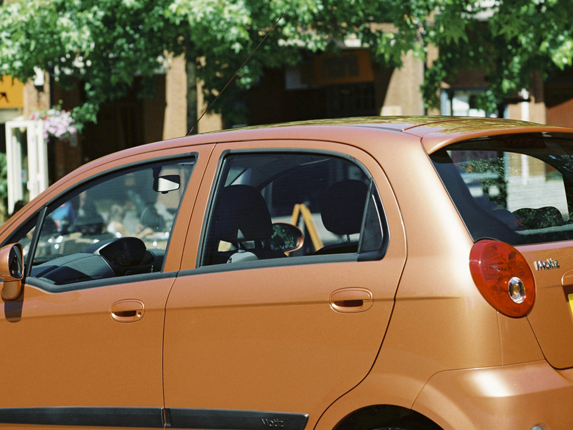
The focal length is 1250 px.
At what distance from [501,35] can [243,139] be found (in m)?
18.0

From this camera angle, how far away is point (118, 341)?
483 centimetres

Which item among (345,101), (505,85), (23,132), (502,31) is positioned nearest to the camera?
(502,31)

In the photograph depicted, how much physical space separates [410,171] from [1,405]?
206 centimetres

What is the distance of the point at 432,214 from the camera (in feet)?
13.9

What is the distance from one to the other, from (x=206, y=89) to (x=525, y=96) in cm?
1346

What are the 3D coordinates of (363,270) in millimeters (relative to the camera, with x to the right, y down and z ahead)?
(265, 190, 4304)

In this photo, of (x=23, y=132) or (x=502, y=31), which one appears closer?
(x=502, y=31)

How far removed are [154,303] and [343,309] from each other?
32.8 inches

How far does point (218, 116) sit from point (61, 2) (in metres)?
9.05

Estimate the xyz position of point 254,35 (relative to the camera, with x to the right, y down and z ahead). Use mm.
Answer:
(-522, -2918, 20346)

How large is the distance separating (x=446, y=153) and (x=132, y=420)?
1.58 metres

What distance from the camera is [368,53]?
31742 mm

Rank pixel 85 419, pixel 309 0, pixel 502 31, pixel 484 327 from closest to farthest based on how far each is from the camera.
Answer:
pixel 484 327 < pixel 85 419 < pixel 502 31 < pixel 309 0

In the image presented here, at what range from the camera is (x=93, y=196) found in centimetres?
685

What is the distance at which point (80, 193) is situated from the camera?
17.2 ft

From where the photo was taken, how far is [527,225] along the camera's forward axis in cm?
435

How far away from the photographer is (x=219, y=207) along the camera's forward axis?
4.77m

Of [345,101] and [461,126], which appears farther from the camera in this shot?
[345,101]

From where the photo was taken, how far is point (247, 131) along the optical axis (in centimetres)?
486

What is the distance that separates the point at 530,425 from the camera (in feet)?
13.4

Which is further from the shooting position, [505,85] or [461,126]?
[505,85]

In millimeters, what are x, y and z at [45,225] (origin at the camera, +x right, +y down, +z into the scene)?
(-1033, 47, 5359)
